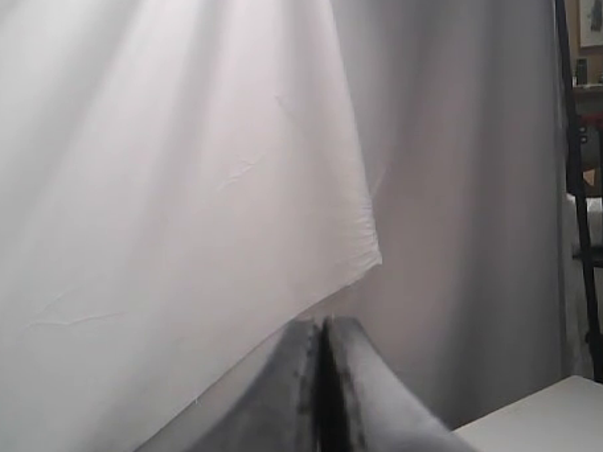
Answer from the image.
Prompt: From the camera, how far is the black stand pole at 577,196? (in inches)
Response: Approximately 42.7 inches.

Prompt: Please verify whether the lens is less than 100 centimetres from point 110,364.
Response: yes

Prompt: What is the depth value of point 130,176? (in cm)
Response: It's about 81.7 centimetres away.

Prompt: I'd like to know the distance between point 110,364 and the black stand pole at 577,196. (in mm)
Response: Straight line: 779 millimetres.

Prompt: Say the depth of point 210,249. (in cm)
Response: About 85.8 centimetres from the camera.

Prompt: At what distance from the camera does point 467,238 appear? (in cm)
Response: Roughly 100.4 centimetres from the viewpoint.

